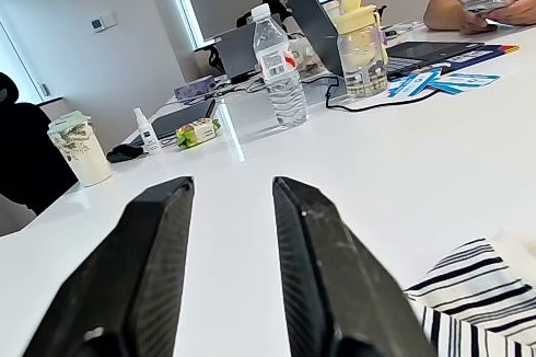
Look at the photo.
the bottle near (280, 66) overall length (m) = 0.218
object width the bottle near (280, 66) (m) = 0.056
the bottle near (280, 66) vs the cup near (80, 147) closest = bottle
the bottle near (280, 66) to the yellow-capped jar near (361, 49) straight line (m) = 0.161
